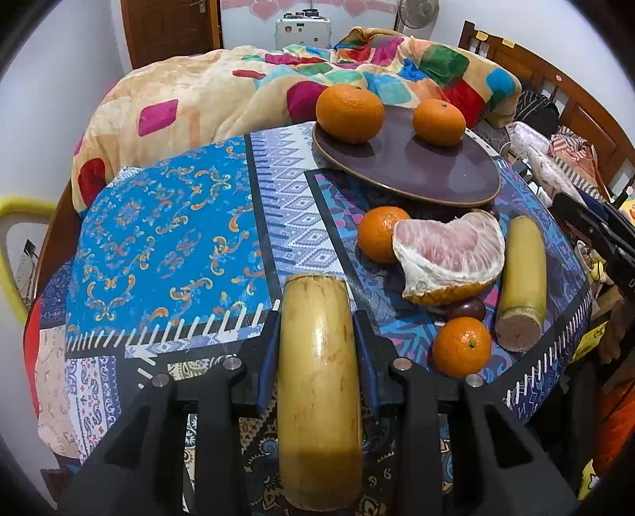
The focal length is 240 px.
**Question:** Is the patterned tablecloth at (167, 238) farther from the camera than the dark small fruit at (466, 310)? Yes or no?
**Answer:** yes

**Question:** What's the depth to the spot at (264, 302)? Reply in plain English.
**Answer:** Around 138 mm.

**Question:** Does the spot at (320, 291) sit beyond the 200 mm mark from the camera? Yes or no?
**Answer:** no

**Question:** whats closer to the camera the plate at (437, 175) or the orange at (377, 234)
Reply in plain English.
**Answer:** That would be the orange.

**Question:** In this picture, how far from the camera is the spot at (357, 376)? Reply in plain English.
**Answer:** 90 mm from the camera.

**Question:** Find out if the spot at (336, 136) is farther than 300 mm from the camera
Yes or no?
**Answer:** no

